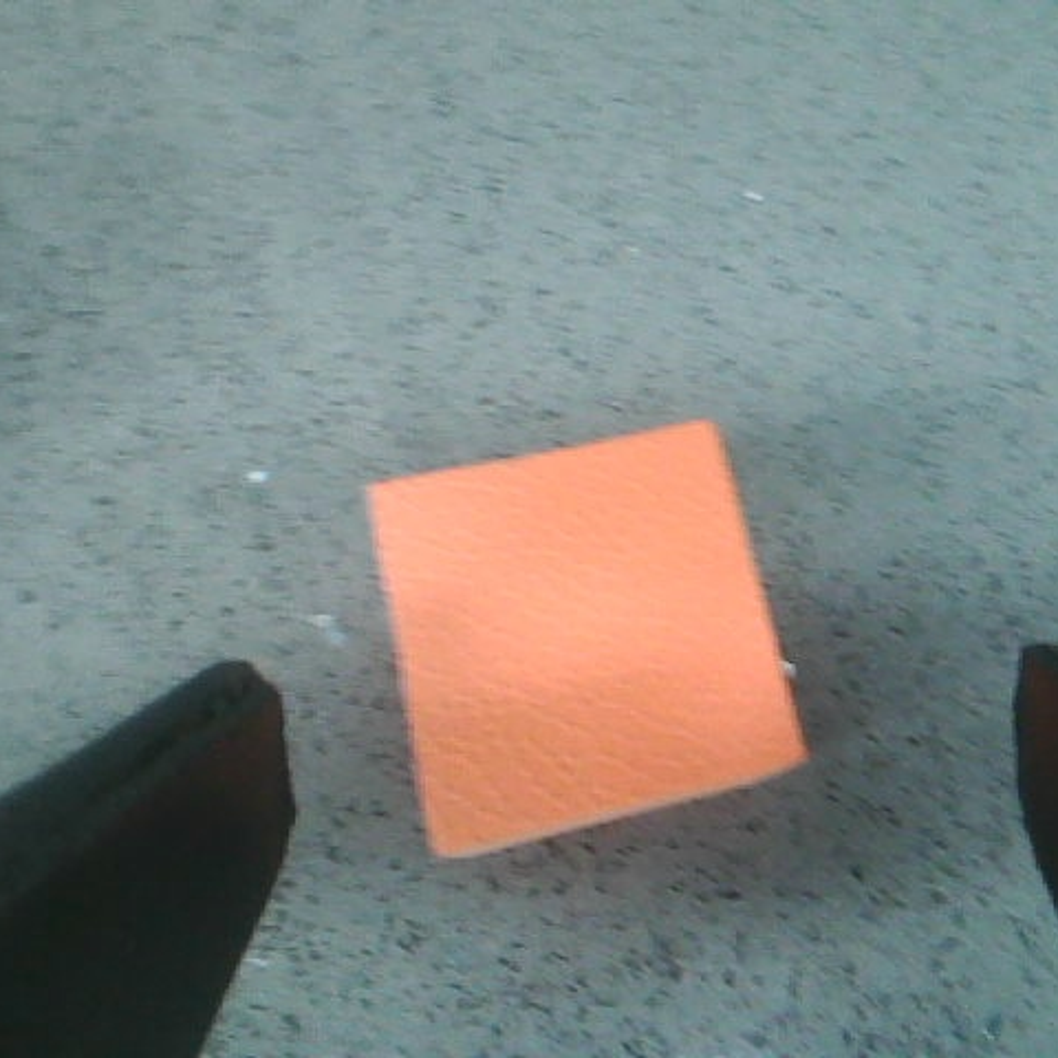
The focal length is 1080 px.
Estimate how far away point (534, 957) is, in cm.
21.8
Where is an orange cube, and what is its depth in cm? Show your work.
Location: (591, 673)
Opposite edges: (399, 674), (766, 598)
Apparent size = √((766 − 399)² + (674 − 598)²) = 375 px
Actual size ≈ 6.1 cm
Distance = focal length × actual size ÷ apparent size = 1080 × 6.1 ÷ 375 = 17.6 cm
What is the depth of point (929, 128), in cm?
28.1
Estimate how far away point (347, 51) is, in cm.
27.9
